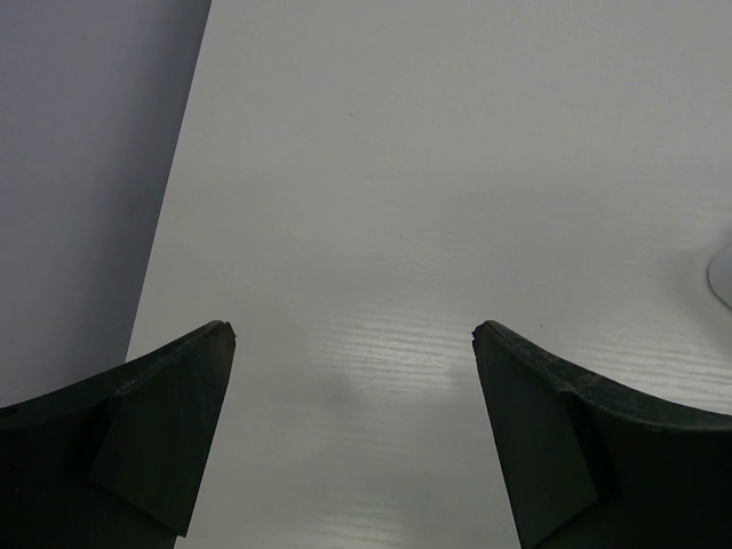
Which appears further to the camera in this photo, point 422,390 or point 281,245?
point 281,245

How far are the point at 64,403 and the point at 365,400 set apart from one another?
0.564ft

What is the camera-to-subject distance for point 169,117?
0.31 meters

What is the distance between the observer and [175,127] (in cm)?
31.2

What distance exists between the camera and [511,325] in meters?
0.24

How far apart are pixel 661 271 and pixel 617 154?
71mm

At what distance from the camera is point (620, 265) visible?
23.9 cm

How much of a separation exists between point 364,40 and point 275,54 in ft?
0.20

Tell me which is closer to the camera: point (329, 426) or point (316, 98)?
point (329, 426)

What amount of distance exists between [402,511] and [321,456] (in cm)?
4.9

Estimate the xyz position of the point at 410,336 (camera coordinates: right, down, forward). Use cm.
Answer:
(2.2, 3.1, 24.5)

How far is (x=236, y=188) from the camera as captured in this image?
284mm

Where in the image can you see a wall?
[80, 172]

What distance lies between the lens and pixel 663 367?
0.22 metres

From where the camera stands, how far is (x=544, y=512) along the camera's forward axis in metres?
0.09

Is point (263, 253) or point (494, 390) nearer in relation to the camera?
point (494, 390)

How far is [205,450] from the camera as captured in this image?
128mm

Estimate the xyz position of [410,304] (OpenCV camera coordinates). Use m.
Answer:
(0.023, 0.013, 0.250)
